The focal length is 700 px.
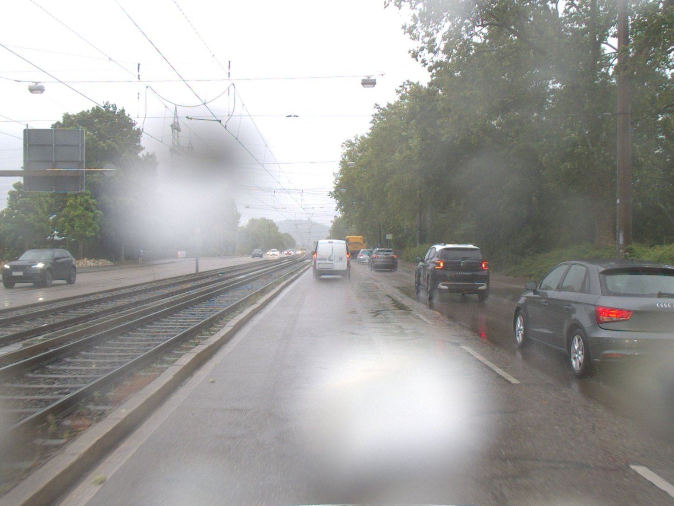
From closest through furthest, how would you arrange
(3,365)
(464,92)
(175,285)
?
1. (3,365)
2. (464,92)
3. (175,285)

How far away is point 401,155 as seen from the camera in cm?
6073

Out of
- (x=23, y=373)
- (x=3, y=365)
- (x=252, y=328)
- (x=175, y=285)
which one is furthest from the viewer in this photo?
(x=175, y=285)

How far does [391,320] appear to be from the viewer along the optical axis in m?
14.2

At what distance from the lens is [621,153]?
22.9 metres

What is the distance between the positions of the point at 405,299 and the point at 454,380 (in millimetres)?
11895

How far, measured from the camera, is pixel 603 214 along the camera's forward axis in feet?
82.5

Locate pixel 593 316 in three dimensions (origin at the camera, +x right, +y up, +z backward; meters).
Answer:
(2.87, -0.68, -7.74)

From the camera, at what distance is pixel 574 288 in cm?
900

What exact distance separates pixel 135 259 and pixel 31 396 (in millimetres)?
71689

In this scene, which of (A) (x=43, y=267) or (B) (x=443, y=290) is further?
(A) (x=43, y=267)

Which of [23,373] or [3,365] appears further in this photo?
[3,365]

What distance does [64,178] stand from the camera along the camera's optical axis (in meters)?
41.1

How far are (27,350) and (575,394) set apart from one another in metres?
8.25

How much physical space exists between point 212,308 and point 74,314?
140 inches

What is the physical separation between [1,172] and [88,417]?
37.9 metres

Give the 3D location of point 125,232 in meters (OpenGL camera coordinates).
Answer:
(-21.40, 1.93, -70.93)

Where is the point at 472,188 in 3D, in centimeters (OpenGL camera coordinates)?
(841, 382, -4311)

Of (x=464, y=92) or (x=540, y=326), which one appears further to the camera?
(x=464, y=92)

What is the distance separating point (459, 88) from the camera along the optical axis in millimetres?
25072

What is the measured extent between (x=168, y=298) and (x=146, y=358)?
1397cm

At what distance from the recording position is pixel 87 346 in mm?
12140

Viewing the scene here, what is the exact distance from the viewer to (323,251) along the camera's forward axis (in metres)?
31.2
